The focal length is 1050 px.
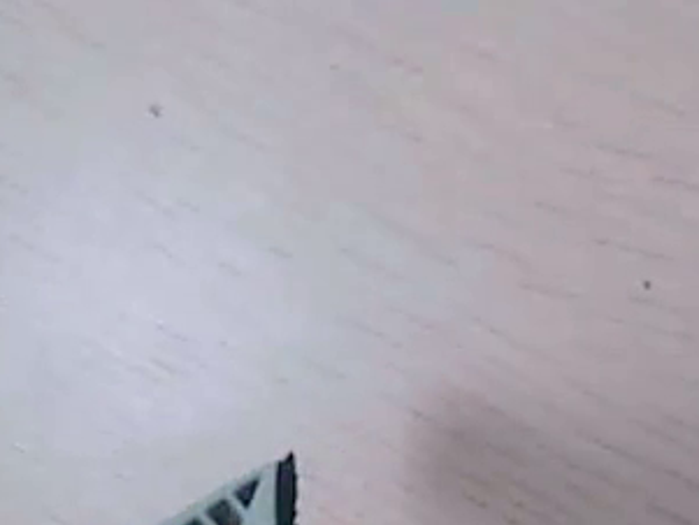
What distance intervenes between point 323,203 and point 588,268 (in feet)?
0.117

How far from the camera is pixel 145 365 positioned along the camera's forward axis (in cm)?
15.0

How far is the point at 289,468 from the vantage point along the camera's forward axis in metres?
0.120

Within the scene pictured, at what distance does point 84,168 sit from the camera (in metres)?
0.150

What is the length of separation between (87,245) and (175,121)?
2.2 centimetres

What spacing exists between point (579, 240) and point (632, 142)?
0.013 m

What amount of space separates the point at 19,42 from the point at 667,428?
10.2cm

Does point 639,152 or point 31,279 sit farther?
point 31,279

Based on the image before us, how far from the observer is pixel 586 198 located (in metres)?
0.134

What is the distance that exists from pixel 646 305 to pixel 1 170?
0.091 m

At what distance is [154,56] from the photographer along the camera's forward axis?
146 mm

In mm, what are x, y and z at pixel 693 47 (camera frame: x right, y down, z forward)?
(41, -26, 130)

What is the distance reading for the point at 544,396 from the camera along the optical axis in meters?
0.137

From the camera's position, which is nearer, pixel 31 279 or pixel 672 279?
pixel 672 279

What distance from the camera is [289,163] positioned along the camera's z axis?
14.3 centimetres

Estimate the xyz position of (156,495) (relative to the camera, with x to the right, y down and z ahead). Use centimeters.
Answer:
(-2.8, 3.4, 15.1)

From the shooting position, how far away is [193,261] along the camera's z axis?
147mm

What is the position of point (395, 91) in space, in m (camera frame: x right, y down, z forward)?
(0.006, -0.022, 0.139)

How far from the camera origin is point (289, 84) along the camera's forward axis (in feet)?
0.465

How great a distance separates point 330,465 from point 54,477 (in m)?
0.043
